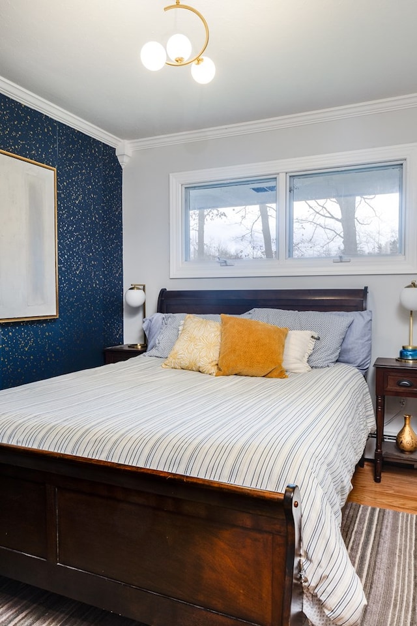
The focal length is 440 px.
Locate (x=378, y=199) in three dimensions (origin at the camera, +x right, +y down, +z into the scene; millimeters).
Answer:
(1271, -843, 3312)

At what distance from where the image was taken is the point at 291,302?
3424 mm

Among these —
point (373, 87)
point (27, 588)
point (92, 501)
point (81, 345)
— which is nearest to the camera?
point (92, 501)

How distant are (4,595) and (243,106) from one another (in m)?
3.19

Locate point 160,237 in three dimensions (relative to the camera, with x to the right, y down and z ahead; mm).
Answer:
(-431, -682, 3992)

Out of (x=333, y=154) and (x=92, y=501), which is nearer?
(x=92, y=501)

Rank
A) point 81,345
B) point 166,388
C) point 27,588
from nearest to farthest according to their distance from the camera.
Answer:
point 27,588 → point 166,388 → point 81,345

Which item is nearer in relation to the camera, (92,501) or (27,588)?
(92,501)

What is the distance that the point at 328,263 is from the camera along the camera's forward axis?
342 cm

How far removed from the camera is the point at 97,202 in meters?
3.78

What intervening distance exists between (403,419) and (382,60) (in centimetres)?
236

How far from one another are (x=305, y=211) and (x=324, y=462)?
2521 millimetres

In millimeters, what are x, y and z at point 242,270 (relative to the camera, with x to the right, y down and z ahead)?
(283, -347, 3668)

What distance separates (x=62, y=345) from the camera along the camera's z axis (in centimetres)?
341

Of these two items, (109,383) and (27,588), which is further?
(109,383)

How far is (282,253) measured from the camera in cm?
357

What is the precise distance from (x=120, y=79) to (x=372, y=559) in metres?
3.01

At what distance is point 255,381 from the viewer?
245 cm

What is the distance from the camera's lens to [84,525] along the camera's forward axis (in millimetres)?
1466

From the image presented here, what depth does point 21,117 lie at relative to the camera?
299cm

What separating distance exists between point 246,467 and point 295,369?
1514 mm

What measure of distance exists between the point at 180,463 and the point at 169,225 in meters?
2.85

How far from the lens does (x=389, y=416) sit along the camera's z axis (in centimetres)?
325
